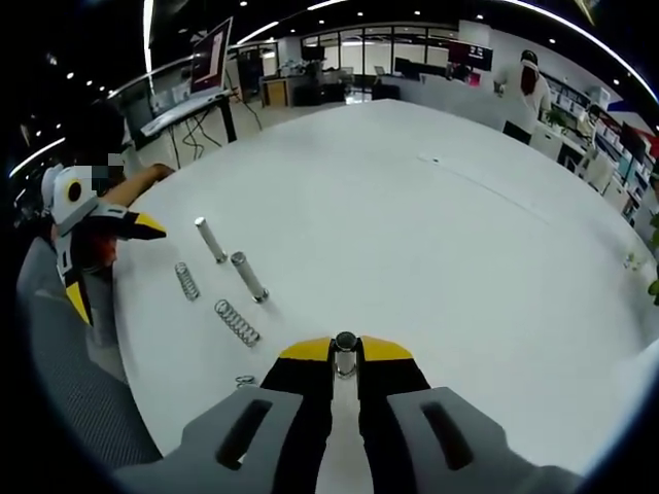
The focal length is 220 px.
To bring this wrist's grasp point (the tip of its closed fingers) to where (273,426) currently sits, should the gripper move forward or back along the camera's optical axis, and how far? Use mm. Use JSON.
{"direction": "back", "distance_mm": 82}

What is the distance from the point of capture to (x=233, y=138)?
0.74m

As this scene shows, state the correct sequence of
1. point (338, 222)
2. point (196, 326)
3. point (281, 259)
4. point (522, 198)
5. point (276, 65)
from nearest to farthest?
1. point (196, 326)
2. point (281, 259)
3. point (338, 222)
4. point (522, 198)
5. point (276, 65)

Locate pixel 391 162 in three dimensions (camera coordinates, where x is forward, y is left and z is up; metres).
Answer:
(0.375, -0.101, 0.152)

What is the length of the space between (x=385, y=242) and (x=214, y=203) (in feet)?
0.90

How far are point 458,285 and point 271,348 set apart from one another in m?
0.18

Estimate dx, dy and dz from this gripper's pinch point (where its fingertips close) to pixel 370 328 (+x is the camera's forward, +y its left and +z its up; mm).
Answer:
(42, -23, -8)

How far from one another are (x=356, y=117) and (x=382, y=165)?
0.36 metres

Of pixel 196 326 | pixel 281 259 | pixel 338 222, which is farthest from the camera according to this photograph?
pixel 338 222

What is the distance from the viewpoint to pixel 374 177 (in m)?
0.34

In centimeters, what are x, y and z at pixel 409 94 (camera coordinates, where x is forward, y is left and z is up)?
(317.3, -133.3, 276.8)

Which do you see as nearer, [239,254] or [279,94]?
[239,254]

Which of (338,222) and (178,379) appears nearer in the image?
(178,379)

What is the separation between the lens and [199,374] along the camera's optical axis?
5.36 inches

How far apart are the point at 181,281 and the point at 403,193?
0.31m

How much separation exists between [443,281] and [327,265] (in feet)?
0.38

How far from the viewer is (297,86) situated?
3.83m

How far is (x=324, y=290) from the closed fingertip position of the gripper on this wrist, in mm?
74

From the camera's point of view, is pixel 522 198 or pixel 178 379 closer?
pixel 178 379

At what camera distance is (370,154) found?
39.9cm

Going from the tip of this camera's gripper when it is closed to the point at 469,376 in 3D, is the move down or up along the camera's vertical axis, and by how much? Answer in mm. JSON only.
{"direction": "down", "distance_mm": 44}

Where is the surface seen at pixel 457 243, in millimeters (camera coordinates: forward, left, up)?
(228, -141, 1)

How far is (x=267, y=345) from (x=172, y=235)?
243 millimetres

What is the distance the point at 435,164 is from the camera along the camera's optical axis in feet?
1.23

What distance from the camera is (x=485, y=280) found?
0.19 metres

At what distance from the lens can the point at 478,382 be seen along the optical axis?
4.77 inches

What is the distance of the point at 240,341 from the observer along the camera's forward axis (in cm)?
16.2
